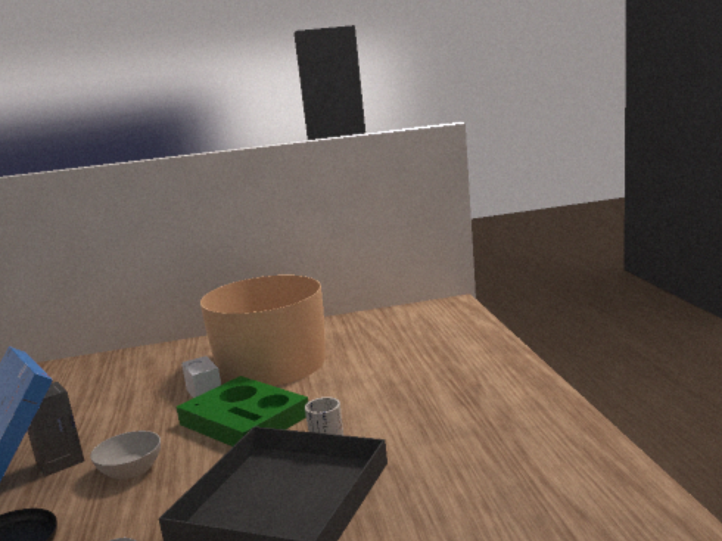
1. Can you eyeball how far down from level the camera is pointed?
16 degrees
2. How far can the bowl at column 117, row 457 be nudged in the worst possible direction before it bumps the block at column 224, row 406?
6.4 centimetres
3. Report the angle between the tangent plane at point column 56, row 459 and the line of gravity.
0 degrees
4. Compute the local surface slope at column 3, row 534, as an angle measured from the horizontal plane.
1 degree
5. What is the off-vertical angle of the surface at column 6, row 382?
39 degrees
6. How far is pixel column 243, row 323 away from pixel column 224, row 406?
13.4 centimetres
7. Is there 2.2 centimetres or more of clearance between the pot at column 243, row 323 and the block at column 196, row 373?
no
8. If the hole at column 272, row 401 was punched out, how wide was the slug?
4.4 centimetres
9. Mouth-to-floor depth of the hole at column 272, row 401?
1.5 centimetres
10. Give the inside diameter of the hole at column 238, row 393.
5.3 centimetres
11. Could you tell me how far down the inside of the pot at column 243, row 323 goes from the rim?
12.1 centimetres
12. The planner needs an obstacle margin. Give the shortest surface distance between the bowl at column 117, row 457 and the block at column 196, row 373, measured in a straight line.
13.7 centimetres
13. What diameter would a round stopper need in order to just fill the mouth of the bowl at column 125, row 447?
8.0 centimetres
